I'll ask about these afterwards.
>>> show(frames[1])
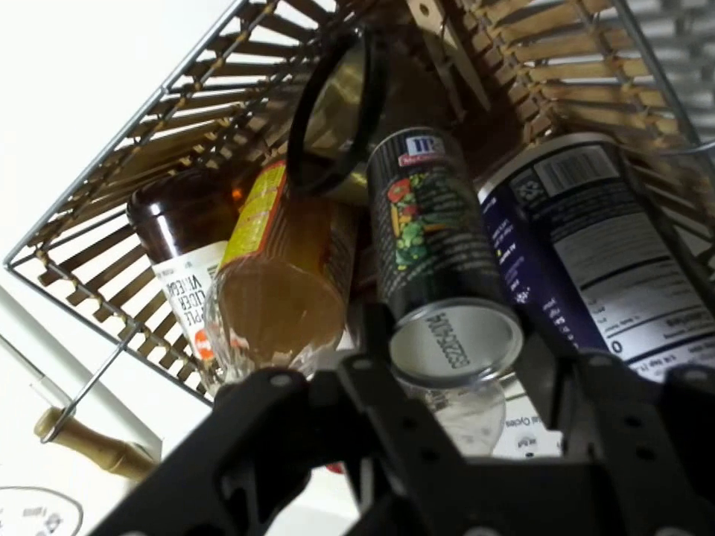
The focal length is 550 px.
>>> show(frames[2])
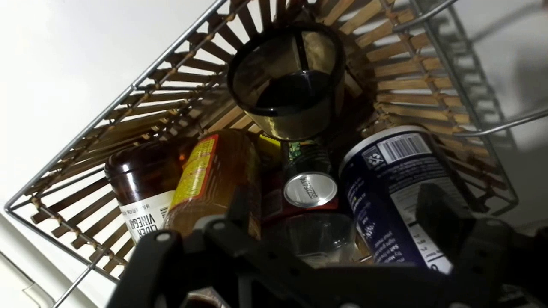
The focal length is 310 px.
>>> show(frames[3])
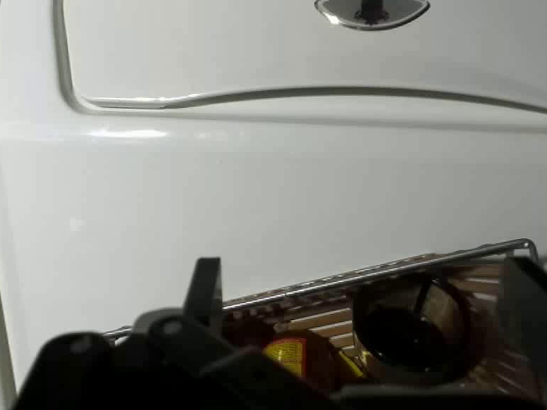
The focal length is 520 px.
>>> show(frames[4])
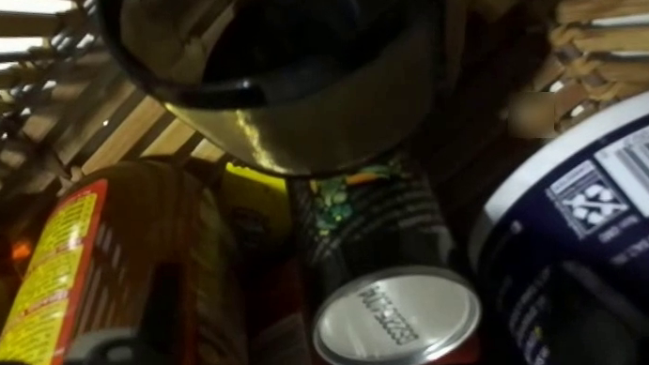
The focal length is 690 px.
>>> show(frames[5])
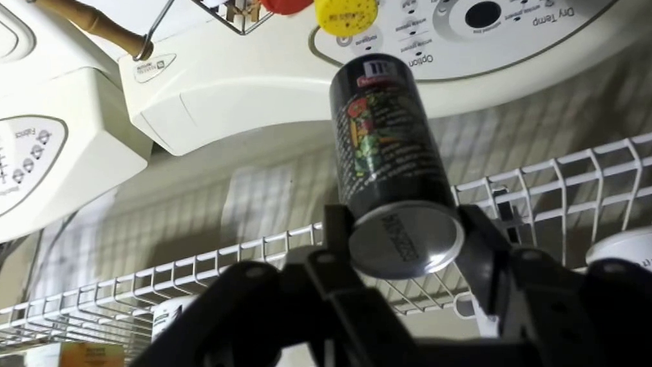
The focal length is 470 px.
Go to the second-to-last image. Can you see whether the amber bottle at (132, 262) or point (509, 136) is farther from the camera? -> I think point (509, 136).
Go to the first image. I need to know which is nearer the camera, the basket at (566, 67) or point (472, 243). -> Point (472, 243) is closer.
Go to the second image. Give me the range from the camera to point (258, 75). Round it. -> The depth is 29 cm.
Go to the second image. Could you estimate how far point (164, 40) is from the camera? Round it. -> Estimated at 29 cm.
